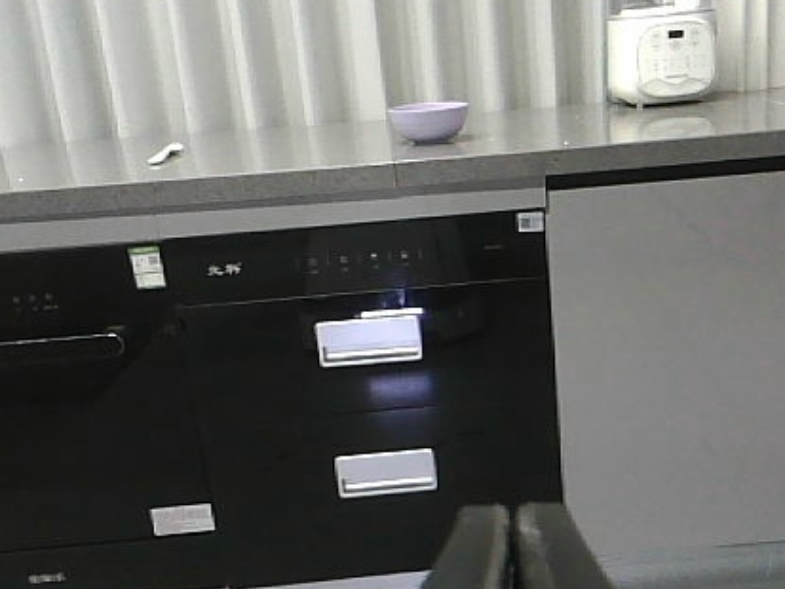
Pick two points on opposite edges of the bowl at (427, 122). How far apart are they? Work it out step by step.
Real size ≈ 11.8 cm
Opposite edges: (393, 125), (465, 120)
Apparent size = sqrt((465 - 393)^2 + (125 - 120)^2) = 72 px
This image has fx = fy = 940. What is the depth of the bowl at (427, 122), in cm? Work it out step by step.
Distance = focal length * real size / apparent size = 940 * 11.8 / 72 = 154.1 cm
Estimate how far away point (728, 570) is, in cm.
170.9
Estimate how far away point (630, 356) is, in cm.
154.8
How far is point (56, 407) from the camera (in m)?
1.52
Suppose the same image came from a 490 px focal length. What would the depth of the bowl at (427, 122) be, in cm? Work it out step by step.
Distance = focal length * real size / apparent size = 490 * 11.8 / 72 = 80.3 cm
